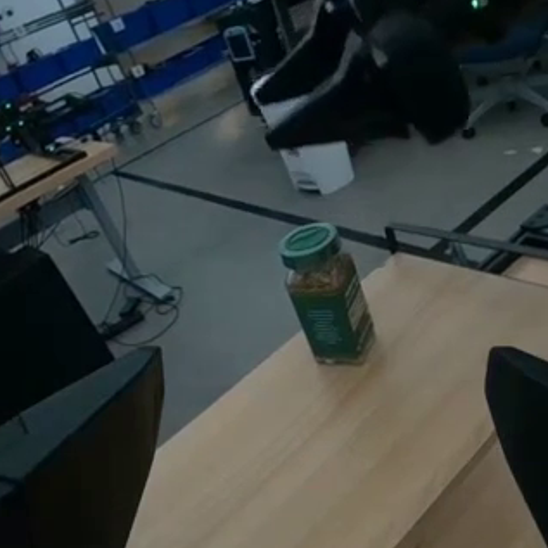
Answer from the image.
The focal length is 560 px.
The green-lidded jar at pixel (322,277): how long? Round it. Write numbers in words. eleven centimetres
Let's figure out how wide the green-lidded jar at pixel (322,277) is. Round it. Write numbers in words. five centimetres
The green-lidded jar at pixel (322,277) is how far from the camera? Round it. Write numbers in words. forty centimetres
